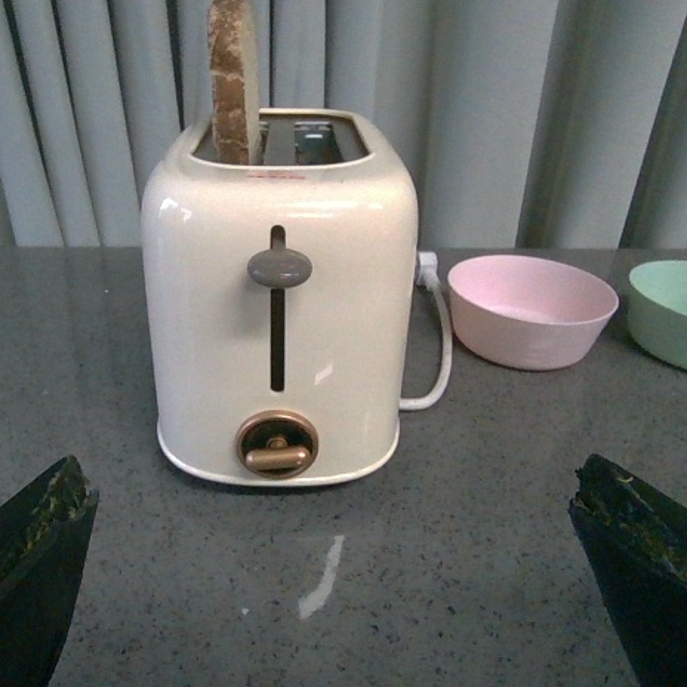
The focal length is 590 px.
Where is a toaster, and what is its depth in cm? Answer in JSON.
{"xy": [280, 261], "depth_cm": 22.0}
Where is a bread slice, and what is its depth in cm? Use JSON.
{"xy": [231, 34], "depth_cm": 28.1}
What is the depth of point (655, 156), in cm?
59.8
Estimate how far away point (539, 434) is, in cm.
35.3
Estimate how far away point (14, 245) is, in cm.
62.5
